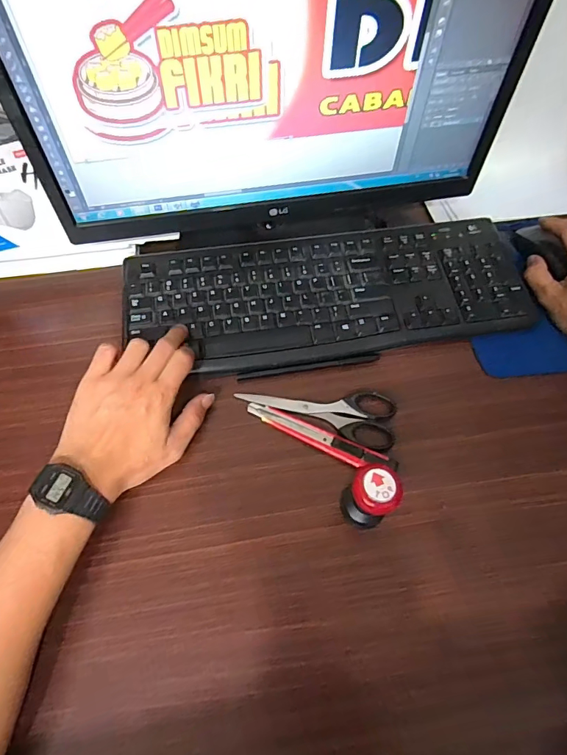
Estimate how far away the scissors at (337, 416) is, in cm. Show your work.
Edges: (235, 393), (391, 449)
Actual size across the view ≈ 16.0 cm
Size in the image = sqrt((391 - 235)^2 + (449 - 393)^2) = 166 px
Focal length ≈ 430 px
Distance = focal length * actual size / size in the image = 430 * 16.0 / 166 = 41.4 cm
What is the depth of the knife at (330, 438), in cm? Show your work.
Edges: (248, 403), (393, 469)
Actual size across the view ≈ 14.7 cm
Size in the image = sqrt((393 - 248)^2 + (469 - 403)^2) = 159 px
Distance = focal length * actual size / size in the image = 430 * 14.7 / 159 = 39.8 cm
